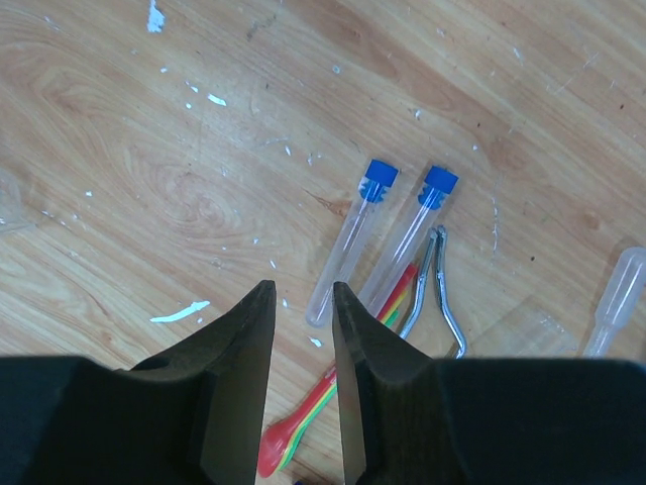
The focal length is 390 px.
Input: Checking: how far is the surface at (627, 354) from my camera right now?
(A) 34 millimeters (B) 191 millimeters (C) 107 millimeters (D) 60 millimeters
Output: B
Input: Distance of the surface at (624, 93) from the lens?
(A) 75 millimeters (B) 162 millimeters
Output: B
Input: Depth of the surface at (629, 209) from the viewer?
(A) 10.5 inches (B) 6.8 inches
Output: B
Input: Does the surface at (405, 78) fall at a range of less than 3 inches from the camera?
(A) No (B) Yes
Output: A
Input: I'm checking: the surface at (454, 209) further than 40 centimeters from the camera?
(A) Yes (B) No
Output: B
